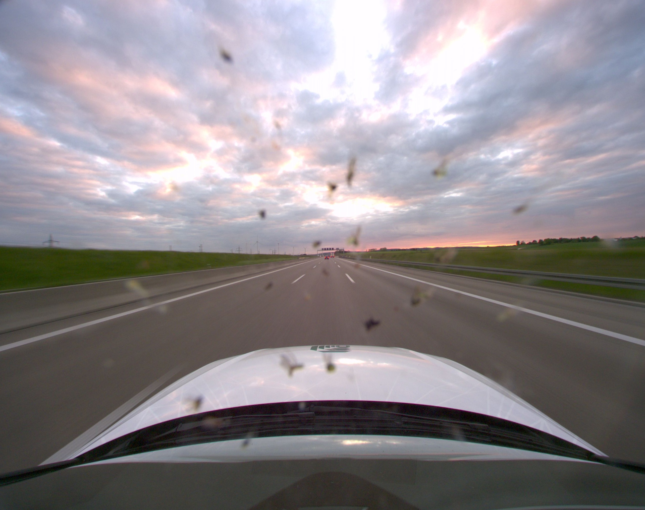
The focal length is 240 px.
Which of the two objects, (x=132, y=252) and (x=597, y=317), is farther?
(x=132, y=252)

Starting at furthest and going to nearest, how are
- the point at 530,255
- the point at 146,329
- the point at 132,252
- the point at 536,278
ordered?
the point at 132,252
the point at 530,255
the point at 536,278
the point at 146,329

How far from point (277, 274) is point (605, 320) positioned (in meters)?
18.6

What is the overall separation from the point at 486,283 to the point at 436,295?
16.7ft

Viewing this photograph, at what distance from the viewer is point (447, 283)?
12.2 metres

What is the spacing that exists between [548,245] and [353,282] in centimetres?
1124

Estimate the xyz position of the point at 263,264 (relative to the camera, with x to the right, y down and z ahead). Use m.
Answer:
(-6.76, 1.18, 25.56)

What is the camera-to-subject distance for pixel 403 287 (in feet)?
35.4

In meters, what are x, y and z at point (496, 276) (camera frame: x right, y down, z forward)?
(9.29, 1.25, 13.26)

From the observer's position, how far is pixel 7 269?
22373 mm

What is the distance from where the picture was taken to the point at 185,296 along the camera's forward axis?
9533mm

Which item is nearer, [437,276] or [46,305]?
[46,305]

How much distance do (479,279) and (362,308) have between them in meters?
10.6

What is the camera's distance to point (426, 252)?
31.4 meters

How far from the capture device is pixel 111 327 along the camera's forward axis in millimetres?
5411

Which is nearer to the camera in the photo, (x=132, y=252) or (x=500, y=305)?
(x=500, y=305)

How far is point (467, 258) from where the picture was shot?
68.4 feet

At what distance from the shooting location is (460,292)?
9234 millimetres

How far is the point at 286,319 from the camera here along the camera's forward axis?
19.1 ft

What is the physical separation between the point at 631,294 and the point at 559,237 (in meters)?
6.53

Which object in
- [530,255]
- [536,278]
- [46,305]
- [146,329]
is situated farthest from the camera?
[530,255]

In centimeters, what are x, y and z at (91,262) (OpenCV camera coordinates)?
(-3019, 116, 3101)

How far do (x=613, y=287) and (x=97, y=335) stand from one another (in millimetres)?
14635
